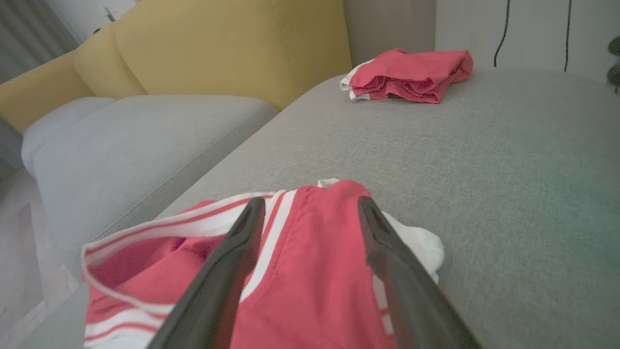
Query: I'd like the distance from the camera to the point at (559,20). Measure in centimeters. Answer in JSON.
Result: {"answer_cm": 58.4}
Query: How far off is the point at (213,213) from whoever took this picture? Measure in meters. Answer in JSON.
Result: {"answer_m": 0.163}
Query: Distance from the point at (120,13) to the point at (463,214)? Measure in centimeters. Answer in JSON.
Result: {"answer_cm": 221.6}
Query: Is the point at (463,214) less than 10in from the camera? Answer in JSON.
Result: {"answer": true}
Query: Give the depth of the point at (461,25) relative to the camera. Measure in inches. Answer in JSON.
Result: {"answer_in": 28.7}
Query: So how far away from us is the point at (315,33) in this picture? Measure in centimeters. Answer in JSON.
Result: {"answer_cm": 61.3}
